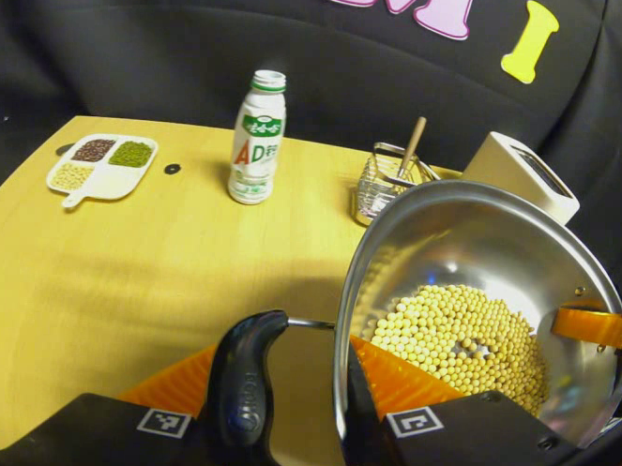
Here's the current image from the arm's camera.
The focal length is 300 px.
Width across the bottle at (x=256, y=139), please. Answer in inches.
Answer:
About 2.3 in across.
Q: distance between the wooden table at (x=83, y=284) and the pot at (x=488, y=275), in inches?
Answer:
Close to 16.4 in.
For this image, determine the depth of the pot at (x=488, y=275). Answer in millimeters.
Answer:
About 224 mm from the camera.
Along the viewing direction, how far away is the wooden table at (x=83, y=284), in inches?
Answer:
About 10.7 in.
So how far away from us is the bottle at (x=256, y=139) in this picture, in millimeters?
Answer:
The camera is 354 mm from the bottle at (x=256, y=139).
